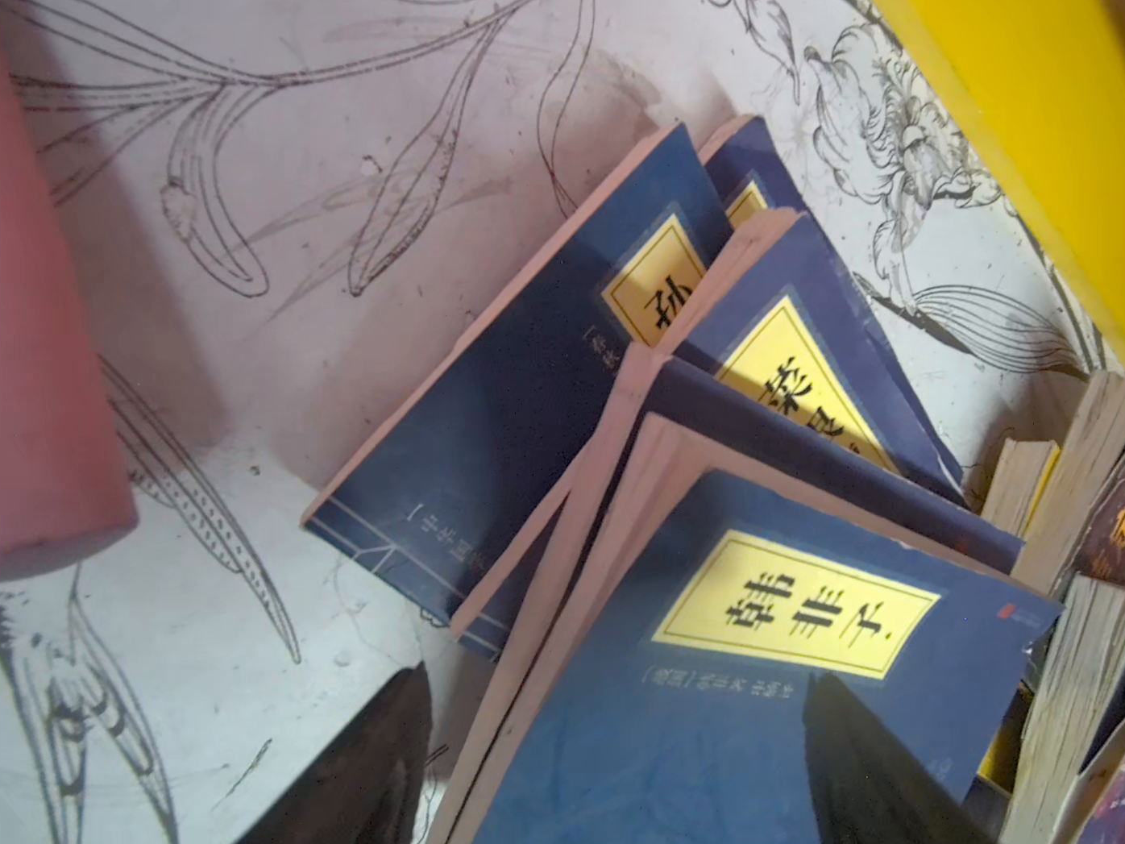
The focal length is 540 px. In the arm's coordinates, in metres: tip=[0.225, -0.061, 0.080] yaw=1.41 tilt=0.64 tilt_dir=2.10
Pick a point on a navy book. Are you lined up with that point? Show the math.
Navy book: pixel (438, 491)
Going straight down, the gripper lands at: (557, 649)
Gap right in the image: about -0.016 m
Gap up in the image: about 0.027 m
Image right, in the arm's axes = (cos(yaw), sin(yaw)) = (cos(1.41), sin(1.41)) = (0.160, 0.987)
Image up, in the arm's axes = (-sin(yaw), cos(yaw)) = (-0.987, 0.160)
Move = gap right * image right + gap up * image up = -0.016 * (0.160, 0.987) + 0.027 * (-0.987, 0.160) = (-0.029, -0.011) m
Goal = tip + move = (0.225, -0.061) + (-0.029, -0.011) = (0.196, -0.072) m
Distance to move = sqrt((-0.029)^2 + (-0.011)^2) = 0.031 m
Lined up (within 0.02 m)? 0.031 >= 0.02, so no
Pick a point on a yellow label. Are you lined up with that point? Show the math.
Yellow label: pixel (771, 601)
Going straight down, the gripper lands at: (557, 649)
Gap right in the image: about 0.048 m
Gap up in the image: about 0.003 m
Image right, in the arm's axes = (cos(yaw), sin(yaw)) = (cos(1.41), sin(1.41)) = (0.160, 0.987)
Image up, in the arm's axes = (-sin(yaw), cos(yaw)) = (-0.987, 0.160)
Move = gap right * image right + gap up * image up = 0.048 * (0.160, 0.987) + 0.003 * (-0.987, 0.160) = (0.005, 0.048) m
Goal = tip + move = (0.225, -0.061) + (0.005, 0.048) = (0.230, -0.013) m
Distance to move = sqrt(0.005^2 + 0.048^2) = 0.048 m
Lined up (within 0.02 m)? 0.048 >= 0.02, so no
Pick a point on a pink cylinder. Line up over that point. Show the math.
Pink cylinder: pixel (3, 423)
Going straight down, the gripper lands at: (557, 649)
Gap right in the image: about -0.085 m
Gap up in the image: about 0.047 m
Image right, in the arm's axes = (cos(yaw), sin(yaw)) = (cos(1.41), sin(1.41)) = (0.160, 0.987)
Image up, in the arm's axes = (-sin(yaw), cos(yaw)) = (-0.987, 0.160)
Move = gap right * image right + gap up * image up = -0.085 * (0.160, 0.987) + 0.047 * (-0.987, 0.160) = (-0.060, -0.076) m
Goal = tip + move = (0.225, -0.061) + (-0.060, -0.076) = (0.165, -0.137) m
Distance to move = sqrt((-0.060)^2 + (-0.076)^2) = 0.097 m
Already lined up (within 0.02 m)? 0.097 >= 0.02, so no
